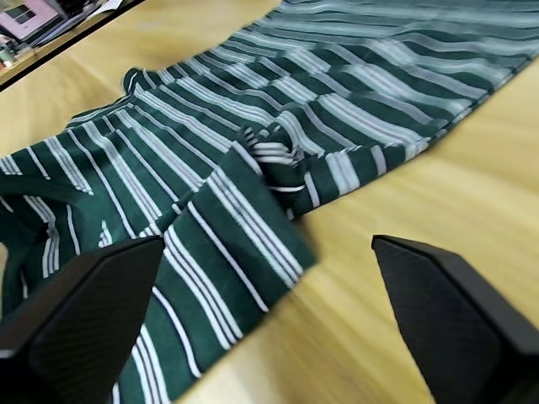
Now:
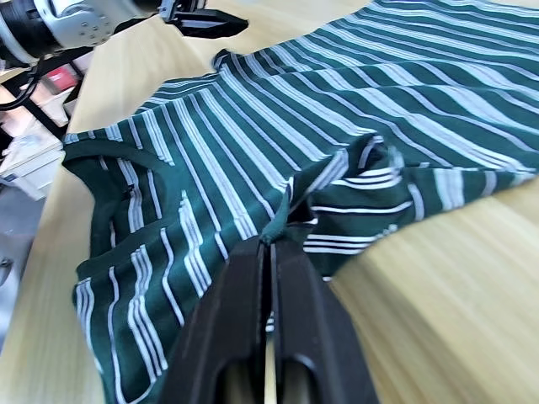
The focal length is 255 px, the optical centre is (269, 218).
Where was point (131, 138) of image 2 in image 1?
[35, 169]
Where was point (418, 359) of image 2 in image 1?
[348, 298]
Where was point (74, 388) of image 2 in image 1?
out of view
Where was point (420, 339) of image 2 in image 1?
[347, 279]
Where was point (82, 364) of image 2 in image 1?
out of view
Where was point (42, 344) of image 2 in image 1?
out of view
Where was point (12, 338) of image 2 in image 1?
out of view
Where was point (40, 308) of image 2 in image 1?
out of view
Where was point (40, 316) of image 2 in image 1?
out of view
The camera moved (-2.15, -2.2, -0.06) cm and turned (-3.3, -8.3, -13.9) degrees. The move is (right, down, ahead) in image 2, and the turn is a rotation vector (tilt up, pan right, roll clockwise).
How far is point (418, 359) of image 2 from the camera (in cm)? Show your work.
In image 1: (348, 298)
Lens distortion: small
With the camera's turn undone = (348, 298) rotated by (3.3, 8.3, 13.9) degrees = (367, 307)
Parallax in y = 307 - 359 = -52 px
Pixels from centre = 307 - 218 = 89 px
Depth = (focal length * move down - pixels from centre * move ahead) / parallax = (255 * (-2.2) - 89 * (-0.06)) / (-52) = (-561 - (-5.34)) / (-52) = -555.66 / (-52) = 10.7 cm
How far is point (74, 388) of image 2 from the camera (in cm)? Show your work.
In image 1: out of view, so can't triangulate
Estimated depth ≈ 14.2 cm
